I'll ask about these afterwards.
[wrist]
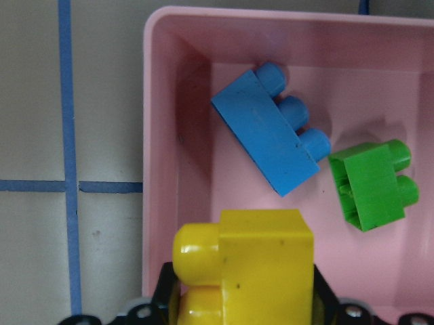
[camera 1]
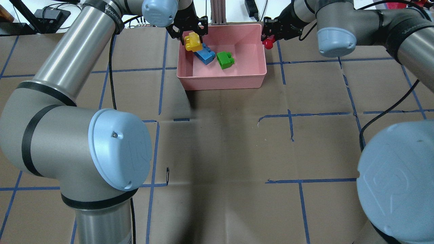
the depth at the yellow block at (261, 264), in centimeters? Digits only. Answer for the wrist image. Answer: 12.3
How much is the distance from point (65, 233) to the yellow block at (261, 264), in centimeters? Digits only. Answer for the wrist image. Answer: 22.8
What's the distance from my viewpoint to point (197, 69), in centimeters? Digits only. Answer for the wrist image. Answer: 26.7
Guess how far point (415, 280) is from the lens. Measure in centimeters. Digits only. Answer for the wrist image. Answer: 30.5
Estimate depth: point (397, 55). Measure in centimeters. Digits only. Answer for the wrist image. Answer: 22.8
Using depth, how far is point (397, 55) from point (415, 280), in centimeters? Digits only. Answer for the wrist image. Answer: 21.6
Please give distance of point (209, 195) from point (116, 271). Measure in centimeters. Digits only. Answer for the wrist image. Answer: 11.4
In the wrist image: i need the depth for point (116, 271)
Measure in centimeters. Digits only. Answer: 29.4
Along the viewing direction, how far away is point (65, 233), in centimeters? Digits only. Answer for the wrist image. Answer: 28.7
